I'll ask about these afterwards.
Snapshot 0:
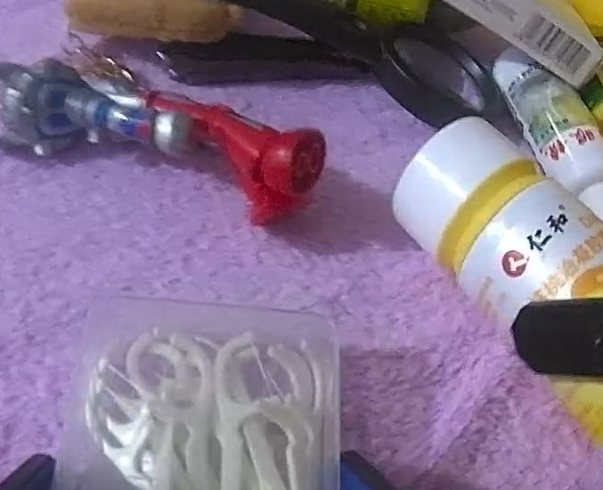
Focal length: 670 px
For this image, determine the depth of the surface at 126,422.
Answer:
13.3 centimetres
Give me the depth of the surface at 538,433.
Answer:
17.8 centimetres
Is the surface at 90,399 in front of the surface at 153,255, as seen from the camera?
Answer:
yep
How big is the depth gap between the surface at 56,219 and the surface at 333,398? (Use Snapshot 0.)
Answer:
6.0 centimetres
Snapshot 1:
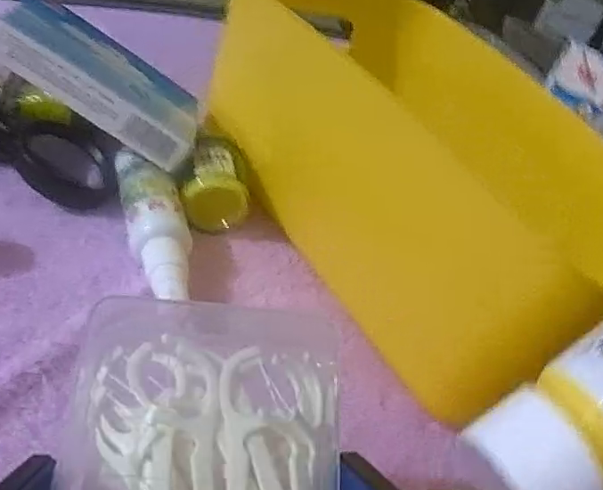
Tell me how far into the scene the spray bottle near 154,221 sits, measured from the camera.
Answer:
30.2 centimetres
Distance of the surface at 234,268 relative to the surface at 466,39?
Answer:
27.3 centimetres
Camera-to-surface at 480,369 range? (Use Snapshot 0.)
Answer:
18.7 centimetres
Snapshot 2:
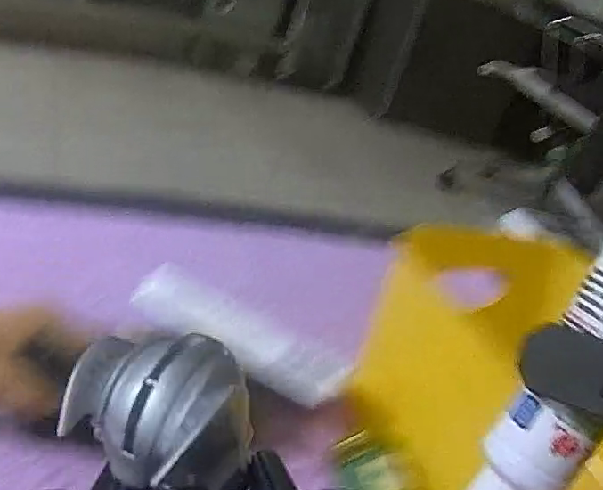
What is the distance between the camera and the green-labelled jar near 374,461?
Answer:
33.3 centimetres
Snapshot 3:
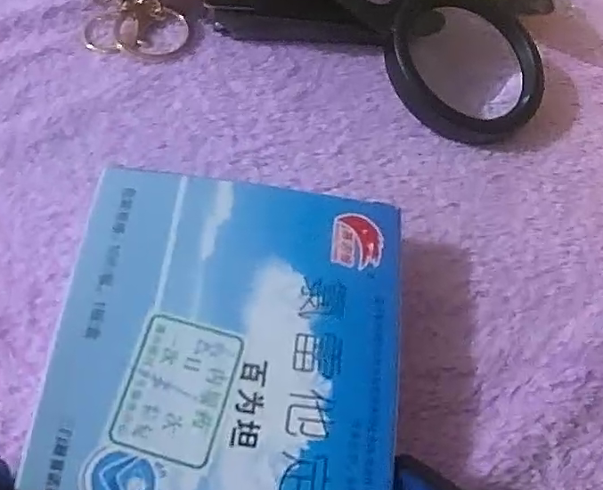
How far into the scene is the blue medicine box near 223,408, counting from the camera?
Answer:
12.7 centimetres
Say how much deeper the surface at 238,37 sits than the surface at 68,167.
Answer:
3.9 centimetres
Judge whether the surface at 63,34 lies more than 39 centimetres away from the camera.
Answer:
nope
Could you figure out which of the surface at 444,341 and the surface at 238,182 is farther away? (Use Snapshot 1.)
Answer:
the surface at 238,182
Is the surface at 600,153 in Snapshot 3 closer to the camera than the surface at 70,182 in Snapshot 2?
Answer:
yep
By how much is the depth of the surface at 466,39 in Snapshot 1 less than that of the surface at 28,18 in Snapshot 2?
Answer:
155.2 centimetres
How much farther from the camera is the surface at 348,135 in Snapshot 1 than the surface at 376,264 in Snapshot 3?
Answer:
17.0 centimetres
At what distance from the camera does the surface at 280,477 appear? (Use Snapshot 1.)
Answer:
13.0 centimetres
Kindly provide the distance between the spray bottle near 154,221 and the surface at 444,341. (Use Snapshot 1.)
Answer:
14.5 centimetres
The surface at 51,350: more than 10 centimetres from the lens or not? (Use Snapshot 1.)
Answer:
yep
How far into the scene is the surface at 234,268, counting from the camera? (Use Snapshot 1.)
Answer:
33.9 centimetres
